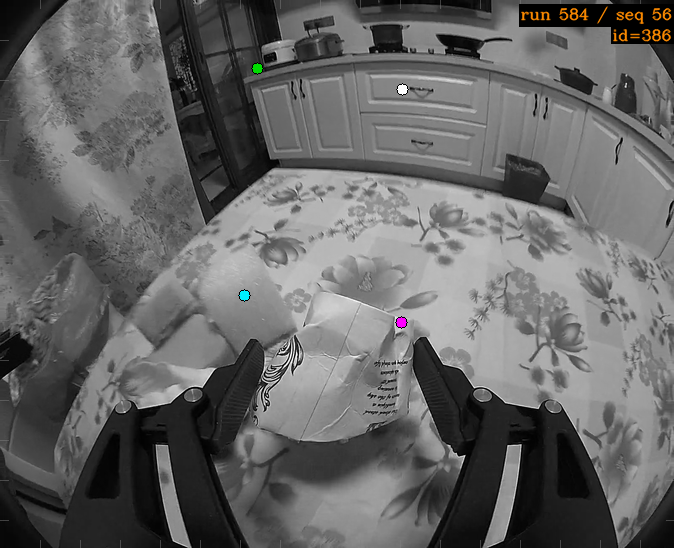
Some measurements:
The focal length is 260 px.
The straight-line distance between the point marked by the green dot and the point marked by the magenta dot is 2314mm.
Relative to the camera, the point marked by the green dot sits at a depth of 1504mm.
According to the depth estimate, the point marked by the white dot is 1094mm from the camera.
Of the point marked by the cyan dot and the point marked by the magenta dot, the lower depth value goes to the point marked by the magenta dot.
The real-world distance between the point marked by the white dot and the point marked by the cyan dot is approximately 1434mm.
